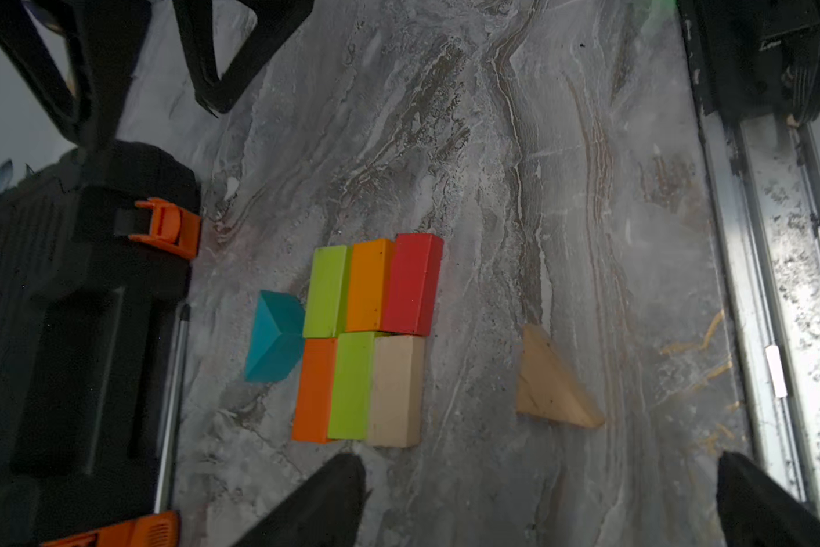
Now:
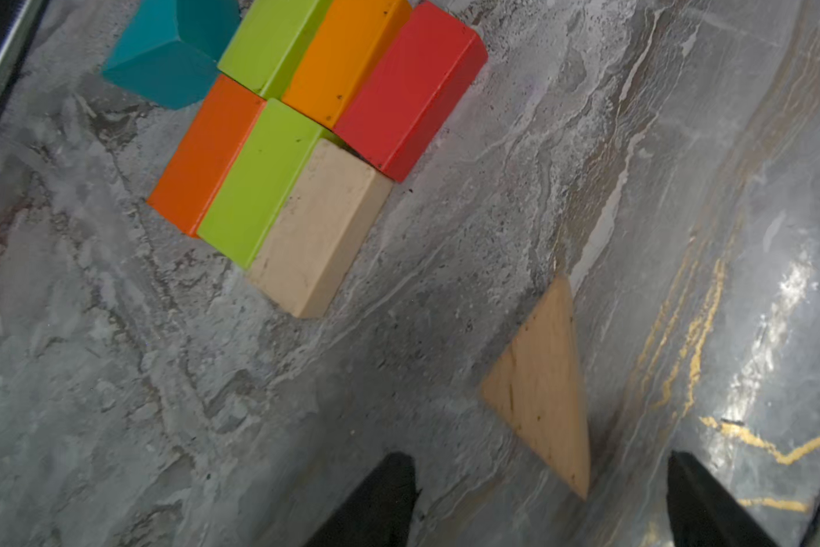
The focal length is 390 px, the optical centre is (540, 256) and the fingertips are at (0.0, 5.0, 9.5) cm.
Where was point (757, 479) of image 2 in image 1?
[696, 366]
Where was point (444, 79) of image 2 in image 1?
[426, 265]
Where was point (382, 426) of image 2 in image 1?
[484, 486]
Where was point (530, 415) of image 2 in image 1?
[546, 402]
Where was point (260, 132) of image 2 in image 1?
[340, 356]
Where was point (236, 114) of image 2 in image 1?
[323, 356]
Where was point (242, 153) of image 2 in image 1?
[336, 374]
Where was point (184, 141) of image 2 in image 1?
[300, 390]
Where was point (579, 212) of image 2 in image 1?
[529, 287]
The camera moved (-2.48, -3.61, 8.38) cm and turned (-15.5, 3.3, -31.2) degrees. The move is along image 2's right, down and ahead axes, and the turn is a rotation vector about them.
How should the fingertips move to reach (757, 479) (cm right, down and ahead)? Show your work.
Same point in image 1: (696, 366)
Lens distortion: small
Corrected for the turn = (696, 366) rotated by (15.5, -3.3, 31.2) degrees = (617, 315)
Shift in y = 315 - 479 = -164 px
Pixels from centre = 315 - 256 = 59 px
Depth = (focal length * move down - pixels from centre * move ahead) / shift = (390 * (-3.61) - 59 * 8.38) / (-164) = (-1407.9 - 494.42) / (-164) = -1902.32 / (-164) = 11.6 cm
Right of the camera ~ 6.5 cm
Down from the camera ~ 6.2 cm
From the fingertips = (right, down, depth) - fingertips = (6.5, 6.2, 11.6) - (0.0, 5.0, 9.5) = (6.5, 1.2, 2.1) cm
Is that point where the fingertips would close? no
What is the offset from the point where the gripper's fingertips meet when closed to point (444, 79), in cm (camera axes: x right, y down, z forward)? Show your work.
Same point in image 1: (426, 265)
Lens distortion: small, but non-square pixels can throw off triangulation
Depth by eye ~ 14.1 cm
Right of the camera ~ -3.5 cm
Down from the camera ~ -6.0 cm
From the fingertips = (right, down, depth) - fingertips = (-3.5, -6.0, 14.1) - (0.0, 5.0, 9.5) = (-3.5, -11.0, 4.6) cm
Is that point where the fingertips would close? no
